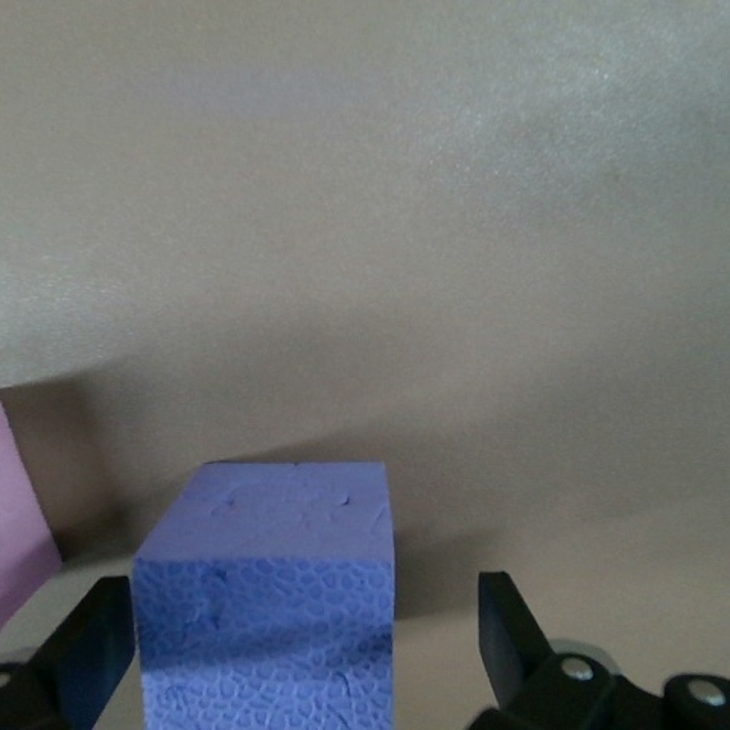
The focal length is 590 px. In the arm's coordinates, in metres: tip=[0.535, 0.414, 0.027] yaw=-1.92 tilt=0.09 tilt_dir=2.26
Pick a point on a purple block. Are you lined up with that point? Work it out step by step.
Purple block: at (268, 599)
Spot straight below the gripper: (307, 581)
Gap right in the picture ≈ -0.005 m
Gap up in the picture ≈ 0.015 m (as if seen from straight overhead; perspective puts the point's pixel below the landing spot)
Picture right, in the arm's axes = (cos(yaw), sin(yaw)) = (cos(-1.92), sin(-1.92)) = (-0.342, -0.940)
Picture up, in the arm's axes = (-sin(yaw), cos(yaw)) = (0.940, -0.342)
Move = gap right × picture right + gap up × picture up = -0.005 × (-0.342, -0.940) + 0.015 × (0.940, -0.342) = (0.016, 0.000) m
Target = tip + move = (0.535, 0.414) + (0.016, 0.000) = (0.551, 0.414) m
Length of the move = √(0.016² + 0.000²) = 0.016 m
Lined up (within 0.02 m)? 0.016 < 0.02, so yes
